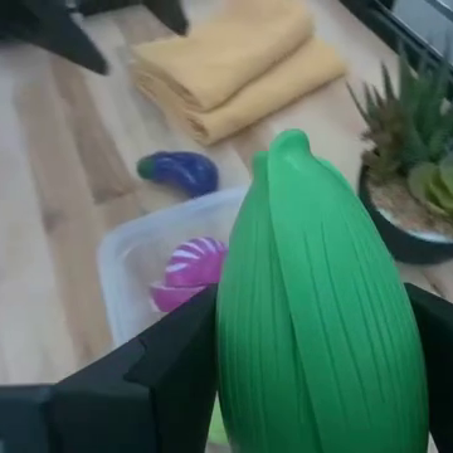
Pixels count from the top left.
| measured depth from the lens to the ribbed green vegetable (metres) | 0.075 |
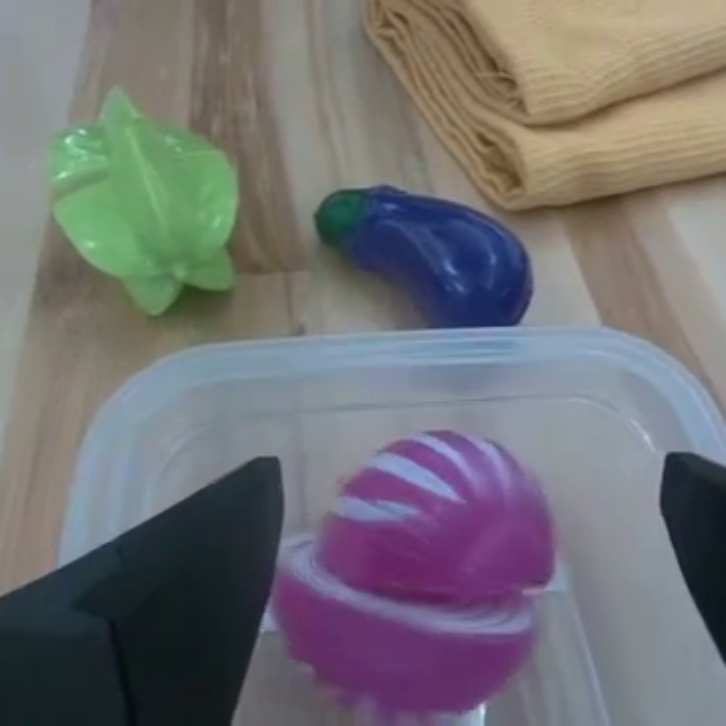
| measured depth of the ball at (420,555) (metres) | 0.119 |
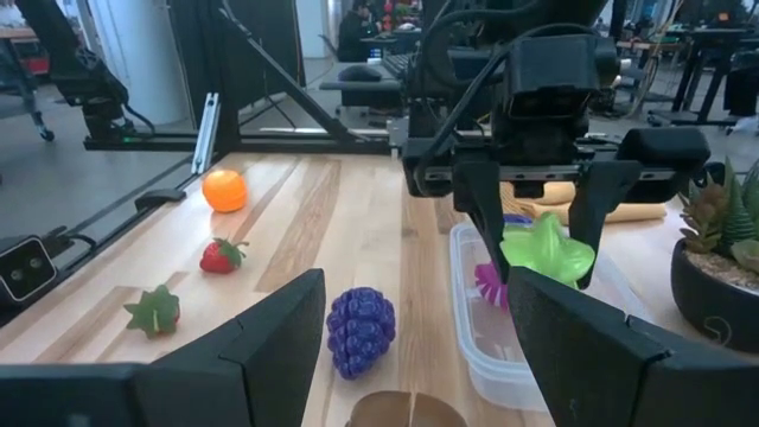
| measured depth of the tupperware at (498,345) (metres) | 0.293 |
